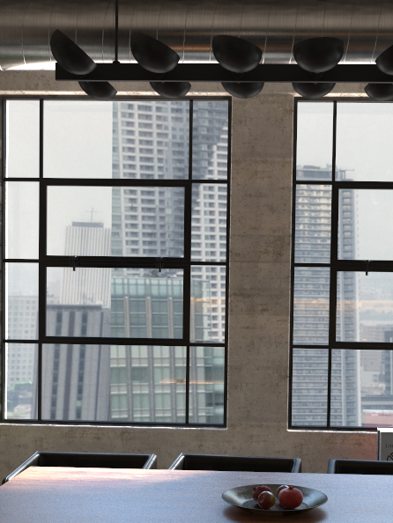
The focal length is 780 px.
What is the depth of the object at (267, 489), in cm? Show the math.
Edges: (264, 484), (264, 508)
Physical size ≈ 9.9 cm
Apparent size = 508 - 484 = 24 px
Distance from the camera = focal length · physical size / apparent size = 780 · 9.9 / 24 = 321.8 cm
